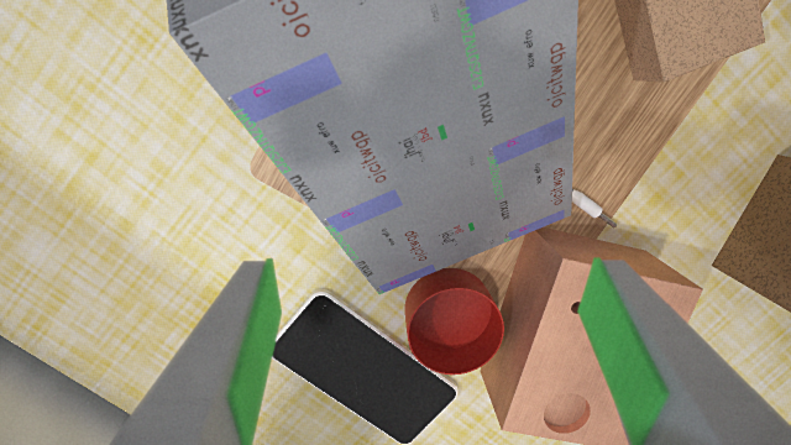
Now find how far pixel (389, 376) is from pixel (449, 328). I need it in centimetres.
About 6.0 cm.
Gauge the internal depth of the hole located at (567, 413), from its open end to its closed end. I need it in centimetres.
About 0.7 cm.
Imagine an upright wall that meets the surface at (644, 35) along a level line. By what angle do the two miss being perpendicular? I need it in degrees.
About 90 degrees.
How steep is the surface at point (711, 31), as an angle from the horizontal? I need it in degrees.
About 0 degrees.
